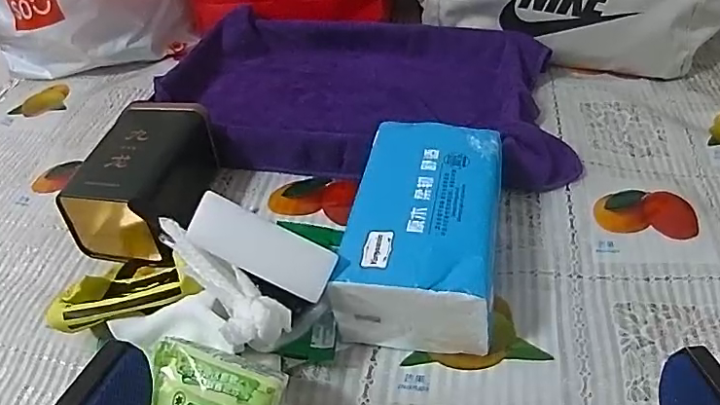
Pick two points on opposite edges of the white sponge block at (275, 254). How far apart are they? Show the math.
Actual size: about 7.9 cm
Edge pixels: (194, 214), (327, 280)
Apparent size = sqrt((327 - 194)^2 + (280 - 214)^2) = 148 px
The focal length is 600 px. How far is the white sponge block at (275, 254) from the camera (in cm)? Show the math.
Distance from the camera = focal length * actual size / apparent size = 600 * 7.9 / 148 = 32.0 cm
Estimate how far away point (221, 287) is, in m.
0.311
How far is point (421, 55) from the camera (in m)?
0.608
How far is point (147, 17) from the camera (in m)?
0.624
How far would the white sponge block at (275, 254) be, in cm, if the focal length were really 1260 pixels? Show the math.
Distance from the camera = focal length * actual size / apparent size = 1260 * 7.9 / 148 = 67.3 cm
